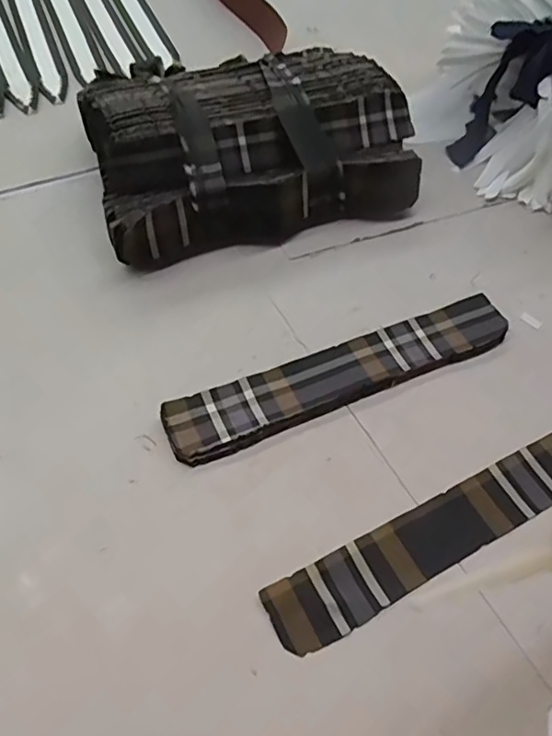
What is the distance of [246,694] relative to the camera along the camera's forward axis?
0.29m

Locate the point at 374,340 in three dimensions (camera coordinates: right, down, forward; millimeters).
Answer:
(73, -20, 417)

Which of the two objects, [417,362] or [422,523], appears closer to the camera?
[422,523]

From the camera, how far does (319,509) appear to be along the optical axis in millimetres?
348

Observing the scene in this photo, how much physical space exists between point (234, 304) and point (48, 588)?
0.24m

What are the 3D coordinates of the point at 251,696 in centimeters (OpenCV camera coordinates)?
(-1.2, 16.7, 28.7)

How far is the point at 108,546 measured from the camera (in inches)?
13.06

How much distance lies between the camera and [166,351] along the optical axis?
419 millimetres

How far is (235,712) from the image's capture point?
11.17 inches

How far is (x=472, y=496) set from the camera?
0.36m

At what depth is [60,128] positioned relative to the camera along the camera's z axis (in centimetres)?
56.0

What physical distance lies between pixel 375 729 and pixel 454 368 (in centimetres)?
23.6

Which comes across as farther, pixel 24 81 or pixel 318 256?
pixel 24 81

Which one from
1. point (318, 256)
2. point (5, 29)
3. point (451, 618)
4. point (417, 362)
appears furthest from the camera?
point (5, 29)

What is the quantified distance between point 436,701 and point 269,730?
87mm

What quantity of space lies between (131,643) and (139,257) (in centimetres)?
27.2

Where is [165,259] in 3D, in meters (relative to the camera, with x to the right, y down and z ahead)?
(-0.090, -0.088, 0.460)

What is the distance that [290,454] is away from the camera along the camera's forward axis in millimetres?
370

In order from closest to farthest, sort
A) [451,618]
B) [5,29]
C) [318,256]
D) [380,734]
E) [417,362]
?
[380,734] < [451,618] < [417,362] < [318,256] < [5,29]

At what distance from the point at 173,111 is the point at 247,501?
1.028 ft

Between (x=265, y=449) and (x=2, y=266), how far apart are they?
0.843 ft

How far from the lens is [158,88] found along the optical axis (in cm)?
47.5

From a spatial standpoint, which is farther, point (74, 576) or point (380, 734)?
point (74, 576)
